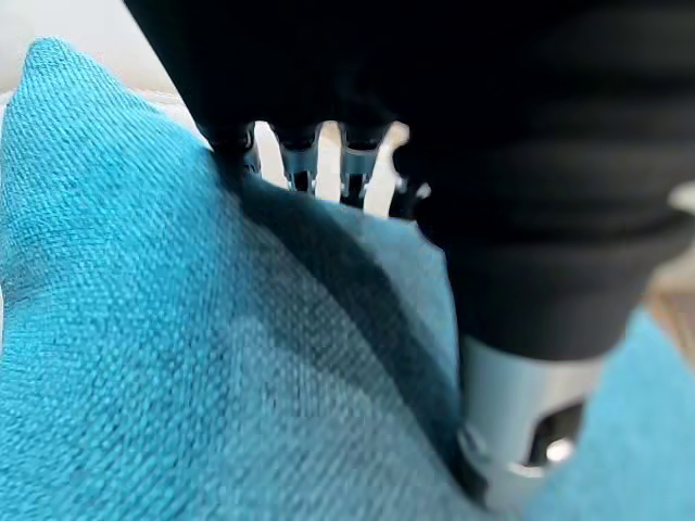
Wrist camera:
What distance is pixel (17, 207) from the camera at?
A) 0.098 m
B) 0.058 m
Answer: A
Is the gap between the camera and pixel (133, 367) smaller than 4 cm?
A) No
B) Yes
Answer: A
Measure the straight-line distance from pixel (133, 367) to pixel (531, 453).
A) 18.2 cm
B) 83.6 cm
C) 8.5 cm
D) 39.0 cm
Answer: C
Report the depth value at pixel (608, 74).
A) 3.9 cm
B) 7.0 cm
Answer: A
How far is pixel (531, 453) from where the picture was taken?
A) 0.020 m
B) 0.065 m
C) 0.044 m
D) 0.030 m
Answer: B
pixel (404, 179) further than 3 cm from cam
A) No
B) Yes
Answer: B
